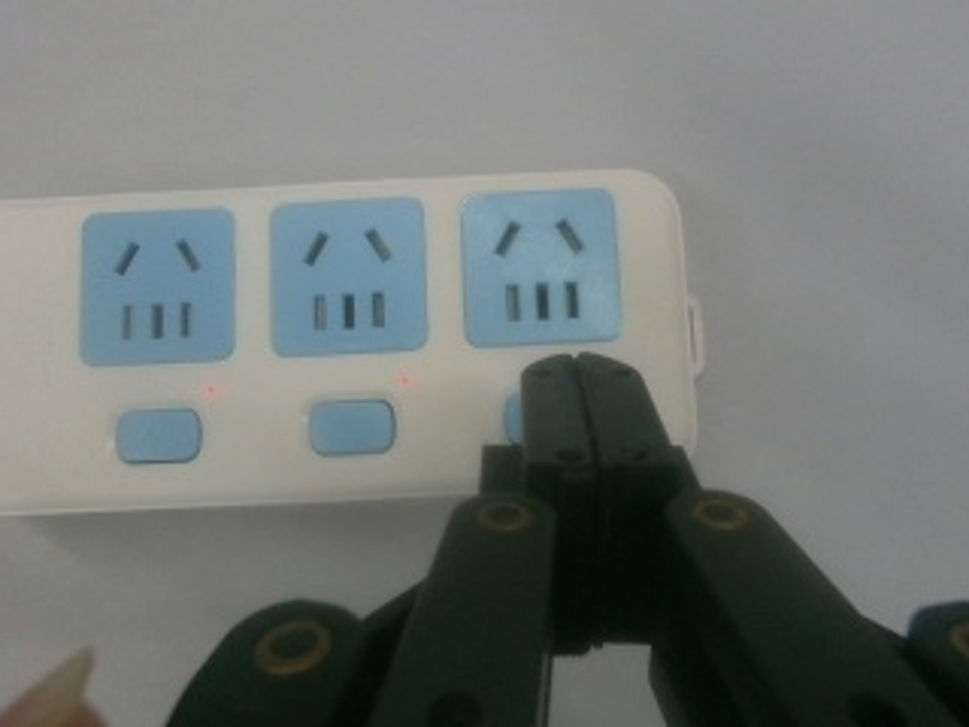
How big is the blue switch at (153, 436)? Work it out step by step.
Actual span ≈ 1.8 cm
Opposite edges: (116, 436), (201, 436)
Span in pixels = 201 − 116 = 85 px
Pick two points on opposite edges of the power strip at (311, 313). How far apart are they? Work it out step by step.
Actual span ≈ 6.9 cm
Opposite edges: (305, 185), (320, 499)
Span in pixels = √((320 − 305)² + (499 − 185)²) = 314 px
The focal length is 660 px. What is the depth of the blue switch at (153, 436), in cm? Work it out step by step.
Depth = focal length × actual span / span in pixels = 660 × 1.8 / 85 = 14.0 cm
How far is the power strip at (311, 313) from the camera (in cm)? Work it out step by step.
Depth = focal length × actual span / span in pixels = 660 × 6.9 / 314 = 14.5 cm
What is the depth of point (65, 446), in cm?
14.0
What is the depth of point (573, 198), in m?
0.145
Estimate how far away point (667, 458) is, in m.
0.081
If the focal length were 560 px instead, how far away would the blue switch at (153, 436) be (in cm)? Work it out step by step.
Depth = focal length × actual span / span in pixels = 560 × 1.8 / 85 = 11.9 cm
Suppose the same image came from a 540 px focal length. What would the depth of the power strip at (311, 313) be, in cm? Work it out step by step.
Depth = focal length × actual span / span in pixels = 540 × 6.9 / 314 = 11.9 cm
